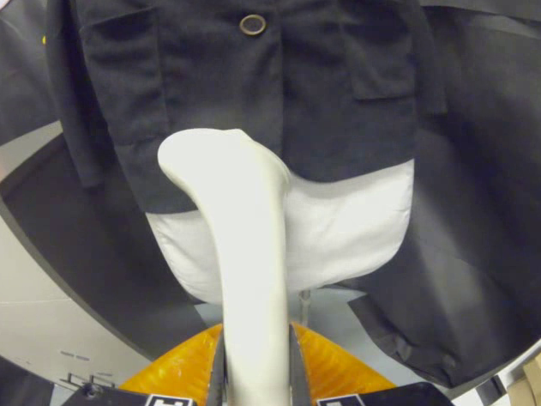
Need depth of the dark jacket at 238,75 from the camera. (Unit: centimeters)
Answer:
It's roughly 22.6 centimeters from the lens.
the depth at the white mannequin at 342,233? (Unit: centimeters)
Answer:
Looks like 32.5 centimeters.
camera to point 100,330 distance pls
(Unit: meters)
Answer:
Depth: 0.283 meters.
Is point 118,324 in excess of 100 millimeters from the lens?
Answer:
yes
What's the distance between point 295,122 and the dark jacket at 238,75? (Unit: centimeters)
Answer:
Just about 7.7 centimeters.
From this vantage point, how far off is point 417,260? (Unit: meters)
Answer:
Around 0.811 meters.
